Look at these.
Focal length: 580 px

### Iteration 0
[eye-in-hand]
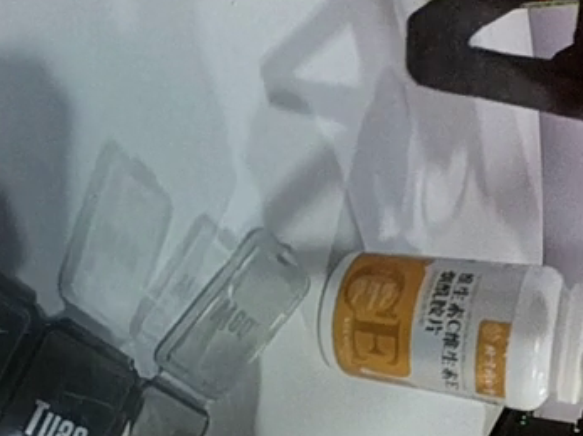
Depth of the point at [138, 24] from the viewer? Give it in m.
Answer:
0.136 m
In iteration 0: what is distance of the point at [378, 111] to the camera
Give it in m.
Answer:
0.247 m
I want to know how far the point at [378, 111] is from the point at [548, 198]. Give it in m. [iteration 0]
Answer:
0.470 m

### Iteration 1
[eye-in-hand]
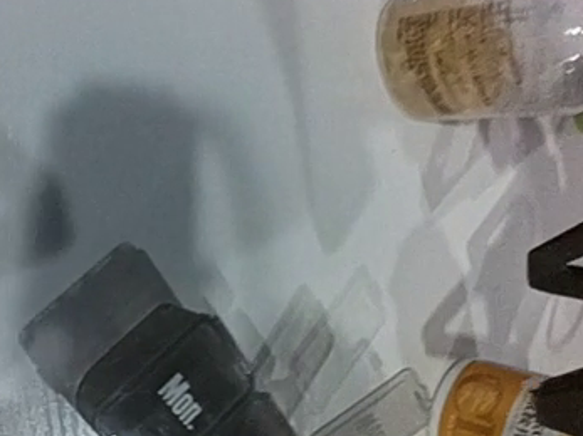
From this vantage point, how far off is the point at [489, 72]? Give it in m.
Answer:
0.169 m

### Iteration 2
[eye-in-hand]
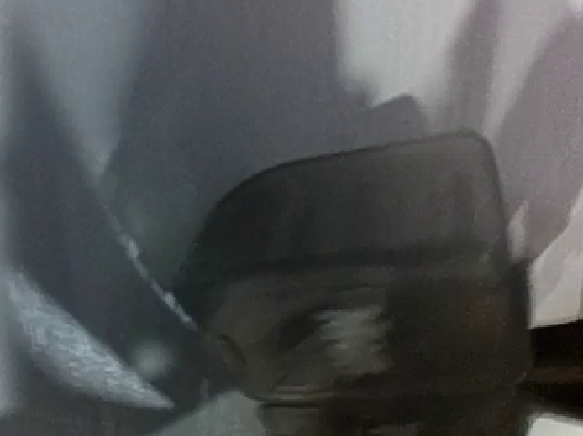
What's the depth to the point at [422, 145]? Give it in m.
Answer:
0.092 m
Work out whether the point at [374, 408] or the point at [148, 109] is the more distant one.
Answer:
the point at [374, 408]
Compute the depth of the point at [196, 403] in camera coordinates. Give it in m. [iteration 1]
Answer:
0.130 m
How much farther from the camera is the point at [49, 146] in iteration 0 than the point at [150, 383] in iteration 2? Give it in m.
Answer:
0.036 m
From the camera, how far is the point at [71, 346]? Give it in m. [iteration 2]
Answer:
0.070 m
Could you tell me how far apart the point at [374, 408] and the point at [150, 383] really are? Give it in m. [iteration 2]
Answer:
0.035 m
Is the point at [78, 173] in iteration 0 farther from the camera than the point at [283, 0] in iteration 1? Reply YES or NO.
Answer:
NO
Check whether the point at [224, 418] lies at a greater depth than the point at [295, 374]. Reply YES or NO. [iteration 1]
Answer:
NO
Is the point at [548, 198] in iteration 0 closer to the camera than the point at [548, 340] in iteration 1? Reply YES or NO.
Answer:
NO
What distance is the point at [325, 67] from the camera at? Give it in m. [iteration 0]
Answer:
0.210 m
